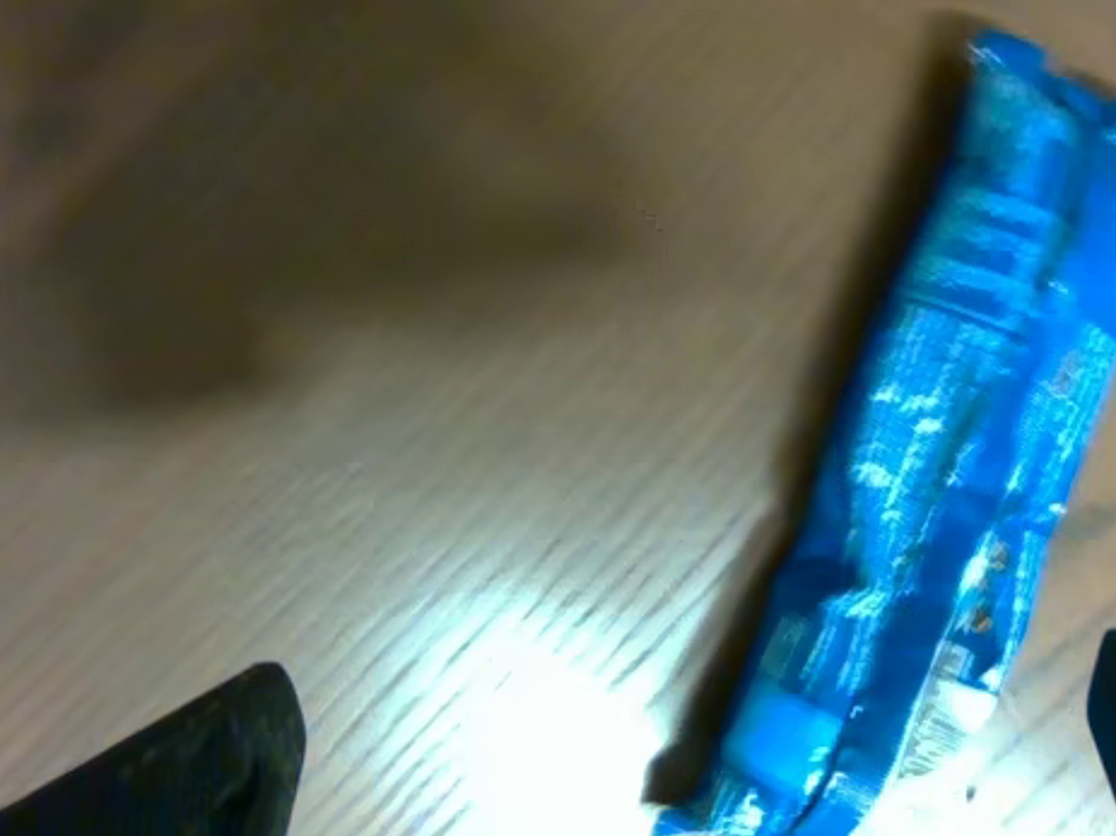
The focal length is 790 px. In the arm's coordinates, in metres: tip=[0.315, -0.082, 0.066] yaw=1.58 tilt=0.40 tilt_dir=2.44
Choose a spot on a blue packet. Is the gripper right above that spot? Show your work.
Blue packet: at (909, 574)
Going straight down, the gripper lands at: (582, 547)
Error right in the picture: about 0.066 m
Error up in the picture: about -0.005 m
Picture right, in the arm's axes = (cos(yaw), sin(yaw)) = (cos(1.58), sin(1.58)) = (-0.009, 1.000)
Picture up, in the arm's axes = (-sin(yaw), cos(yaw)) = (-1.000, -0.009)
Move = error right * picture right + error up * picture up = 0.066 * (-0.009, 1.000) + (-0.005) * (-1.000, -0.009) = (0.004, 0.066) m
Target = tip + move = (0.315, -0.082) + (0.004, 0.066) = (0.319, -0.016) m
Length of the move = sqrt(0.004^2 + 0.066^2) = 0.066 m
Lined up (within 0.02 m)? 0.066 >= 0.02, so no
